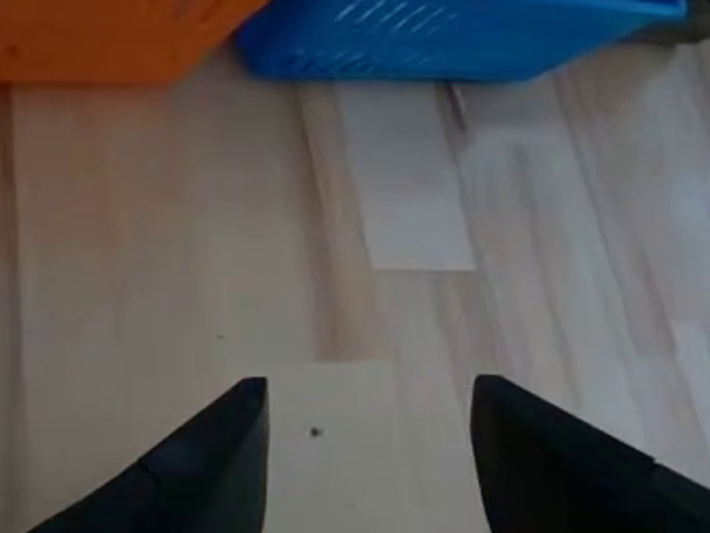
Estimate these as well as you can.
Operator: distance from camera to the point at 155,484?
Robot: 67 mm
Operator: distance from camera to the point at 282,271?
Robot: 173 mm
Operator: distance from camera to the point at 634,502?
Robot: 66 mm
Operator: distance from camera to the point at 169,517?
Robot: 61 mm
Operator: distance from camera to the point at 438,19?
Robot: 179 mm
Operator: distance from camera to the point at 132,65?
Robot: 151 mm
